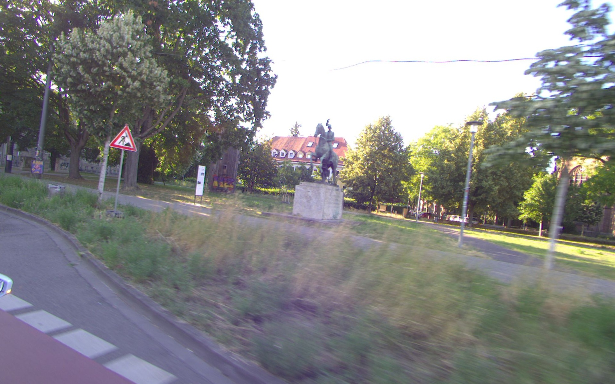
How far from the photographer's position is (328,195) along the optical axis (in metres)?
16.0

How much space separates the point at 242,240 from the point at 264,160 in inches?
1823

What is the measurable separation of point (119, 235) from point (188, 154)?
22.9 m

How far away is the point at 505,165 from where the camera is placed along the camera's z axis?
21.3ft

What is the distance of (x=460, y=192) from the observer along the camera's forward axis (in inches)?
1340

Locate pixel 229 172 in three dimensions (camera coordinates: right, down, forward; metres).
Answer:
(-9.76, -3.41, 38.97)

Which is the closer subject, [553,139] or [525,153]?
[553,139]

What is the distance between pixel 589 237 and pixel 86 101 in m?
58.4

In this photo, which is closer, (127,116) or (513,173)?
(127,116)

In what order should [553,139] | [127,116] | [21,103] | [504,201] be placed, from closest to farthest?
[553,139] → [127,116] → [21,103] → [504,201]

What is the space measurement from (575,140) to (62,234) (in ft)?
32.9

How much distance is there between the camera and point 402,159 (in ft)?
124

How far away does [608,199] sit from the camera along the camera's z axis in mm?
29005

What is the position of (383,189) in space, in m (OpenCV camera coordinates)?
(8.89, -1.23, 37.66)

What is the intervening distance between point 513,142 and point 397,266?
3.02m

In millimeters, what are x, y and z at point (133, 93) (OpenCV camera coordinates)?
(-5772, -3388, 10370)

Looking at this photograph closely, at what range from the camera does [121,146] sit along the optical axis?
1004 cm

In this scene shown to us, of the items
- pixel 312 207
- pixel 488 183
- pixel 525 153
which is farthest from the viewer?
pixel 488 183

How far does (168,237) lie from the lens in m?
6.89

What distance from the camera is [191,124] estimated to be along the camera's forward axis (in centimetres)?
2255

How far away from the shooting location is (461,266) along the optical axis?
5.81m

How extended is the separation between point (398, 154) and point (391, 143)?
2.15 m

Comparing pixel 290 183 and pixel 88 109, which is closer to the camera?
pixel 88 109
